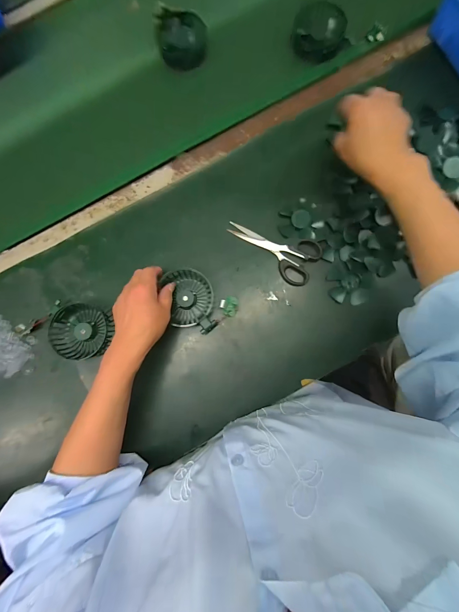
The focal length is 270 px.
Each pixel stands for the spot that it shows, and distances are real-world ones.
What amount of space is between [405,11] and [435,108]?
0.28 m

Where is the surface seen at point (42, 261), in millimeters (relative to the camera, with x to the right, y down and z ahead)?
(-315, -75, 451)

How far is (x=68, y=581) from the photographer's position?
9.44 inches

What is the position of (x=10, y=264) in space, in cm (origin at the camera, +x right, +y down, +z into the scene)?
(-37.3, -7.0, 45.7)

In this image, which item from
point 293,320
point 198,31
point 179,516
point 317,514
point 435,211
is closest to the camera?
point 317,514

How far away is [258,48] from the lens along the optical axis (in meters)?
0.48

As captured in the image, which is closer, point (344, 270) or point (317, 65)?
point (344, 270)

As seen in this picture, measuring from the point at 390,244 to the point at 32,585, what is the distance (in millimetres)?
578

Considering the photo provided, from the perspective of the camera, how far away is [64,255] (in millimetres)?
456

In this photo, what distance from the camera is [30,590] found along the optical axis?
9.63 inches

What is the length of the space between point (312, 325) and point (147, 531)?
32.7 centimetres

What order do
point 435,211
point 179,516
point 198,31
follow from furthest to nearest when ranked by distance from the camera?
point 198,31 > point 435,211 > point 179,516

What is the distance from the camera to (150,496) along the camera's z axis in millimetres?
287

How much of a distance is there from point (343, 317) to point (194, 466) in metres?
0.30

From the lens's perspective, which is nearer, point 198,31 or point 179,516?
point 179,516

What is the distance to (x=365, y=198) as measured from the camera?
1.388ft

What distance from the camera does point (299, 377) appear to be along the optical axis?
409 mm

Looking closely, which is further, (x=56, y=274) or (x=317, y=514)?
(x=56, y=274)

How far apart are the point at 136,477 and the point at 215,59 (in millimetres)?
689

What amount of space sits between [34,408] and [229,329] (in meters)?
0.34

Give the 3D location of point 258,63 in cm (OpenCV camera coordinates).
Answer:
(5.3, -43.7, 48.4)

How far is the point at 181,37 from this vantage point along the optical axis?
18.98 inches

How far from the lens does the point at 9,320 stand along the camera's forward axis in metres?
0.44
